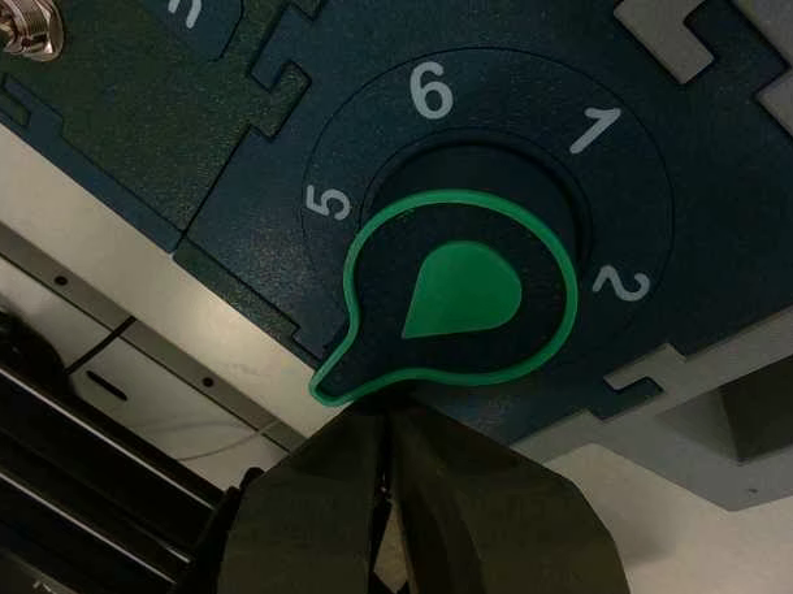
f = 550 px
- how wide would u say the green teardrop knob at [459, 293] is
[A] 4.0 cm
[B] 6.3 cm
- A
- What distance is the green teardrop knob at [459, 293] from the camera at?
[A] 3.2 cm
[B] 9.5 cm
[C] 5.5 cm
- B
